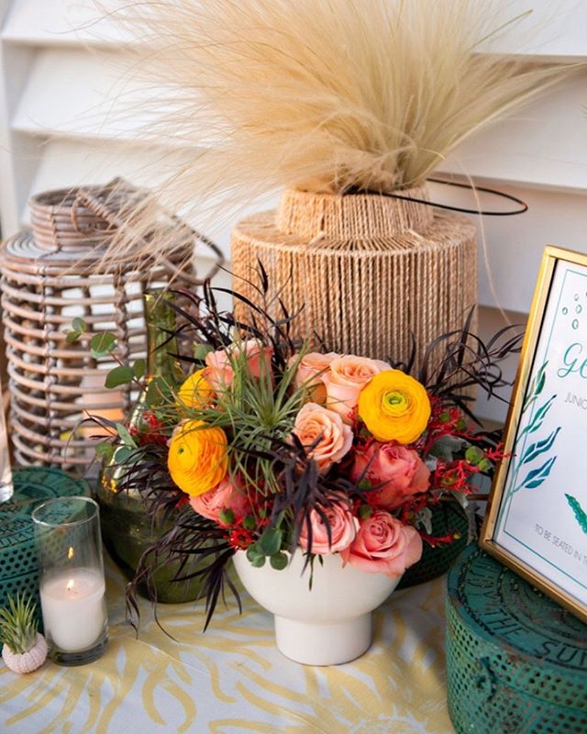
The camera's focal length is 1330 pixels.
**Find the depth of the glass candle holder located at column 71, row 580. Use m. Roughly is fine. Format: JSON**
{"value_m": 1.23}

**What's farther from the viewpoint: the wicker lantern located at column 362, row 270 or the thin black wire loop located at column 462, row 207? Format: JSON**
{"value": "thin black wire loop"}

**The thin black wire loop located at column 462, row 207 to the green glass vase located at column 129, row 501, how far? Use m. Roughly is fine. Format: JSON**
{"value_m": 0.49}

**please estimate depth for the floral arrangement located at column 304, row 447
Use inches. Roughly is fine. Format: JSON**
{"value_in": 43}

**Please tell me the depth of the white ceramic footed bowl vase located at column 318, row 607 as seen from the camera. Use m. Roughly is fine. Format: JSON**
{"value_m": 1.16}

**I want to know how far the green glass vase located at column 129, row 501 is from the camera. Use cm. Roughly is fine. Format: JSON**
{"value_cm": 129}

